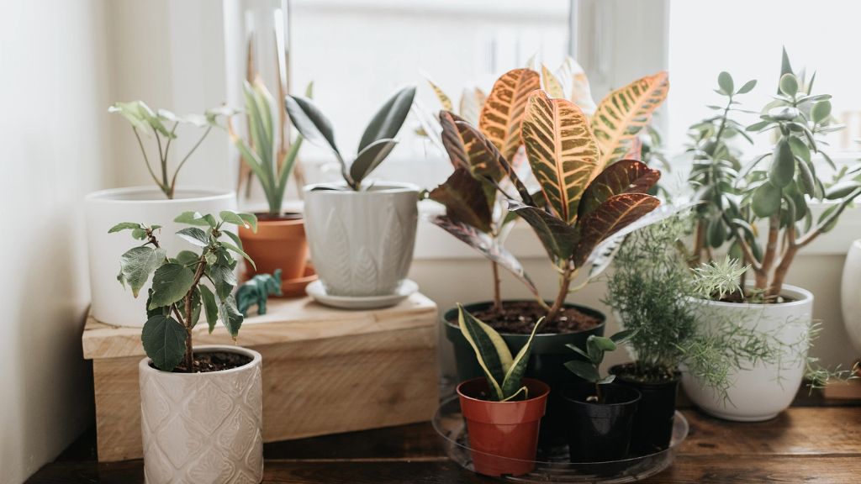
The actual length of the white ceramic pot at <120, 242> is close to 18 centimeters.
The estimated width of the black plastic pot at <537, 366> is 18 centimeters.
At full length, the clear plastic tray measures close to 29 centimeters.
